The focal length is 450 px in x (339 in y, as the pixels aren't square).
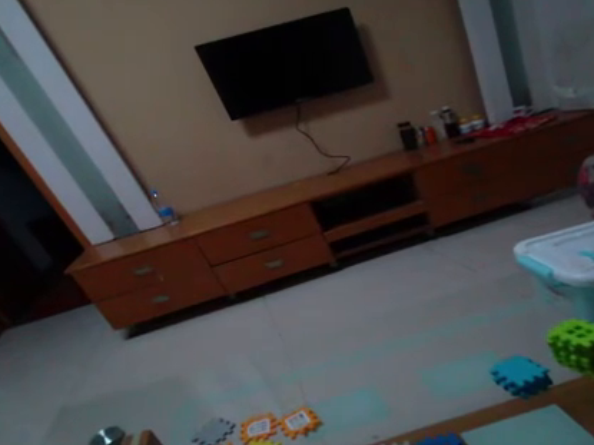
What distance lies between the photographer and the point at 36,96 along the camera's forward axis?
1.961 m

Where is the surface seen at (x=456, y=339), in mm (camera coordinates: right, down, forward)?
(459, 450, 1278)

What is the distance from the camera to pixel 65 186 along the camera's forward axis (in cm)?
212.8

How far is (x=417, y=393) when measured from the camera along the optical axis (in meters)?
1.131

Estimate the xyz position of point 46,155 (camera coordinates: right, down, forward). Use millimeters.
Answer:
(-1097, -386, 2037)

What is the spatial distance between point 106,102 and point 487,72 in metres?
1.823

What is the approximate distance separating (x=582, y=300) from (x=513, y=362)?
16.1 cm

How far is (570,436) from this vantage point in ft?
1.575

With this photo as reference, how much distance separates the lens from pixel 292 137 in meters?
2.327

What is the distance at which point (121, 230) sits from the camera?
2302 millimetres

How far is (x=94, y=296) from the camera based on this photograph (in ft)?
6.532

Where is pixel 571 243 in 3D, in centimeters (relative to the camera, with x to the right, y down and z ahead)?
(42.9, 4.5, 69.6)

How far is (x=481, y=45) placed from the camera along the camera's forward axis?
2.236 meters

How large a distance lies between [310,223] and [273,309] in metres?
0.534

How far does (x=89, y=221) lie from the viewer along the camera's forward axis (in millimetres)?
2241
